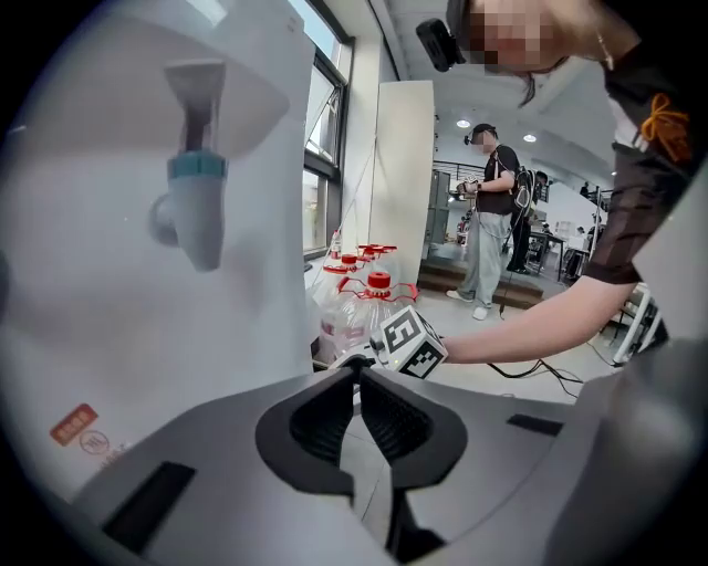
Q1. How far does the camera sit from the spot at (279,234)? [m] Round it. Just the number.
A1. 0.12

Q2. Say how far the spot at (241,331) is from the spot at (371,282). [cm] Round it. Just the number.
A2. 37

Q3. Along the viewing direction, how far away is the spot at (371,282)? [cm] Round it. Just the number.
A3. 46

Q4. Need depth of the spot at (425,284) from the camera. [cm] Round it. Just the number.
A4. 186

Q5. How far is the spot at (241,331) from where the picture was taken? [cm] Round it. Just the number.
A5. 11

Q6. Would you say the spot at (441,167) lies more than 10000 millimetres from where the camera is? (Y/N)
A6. N

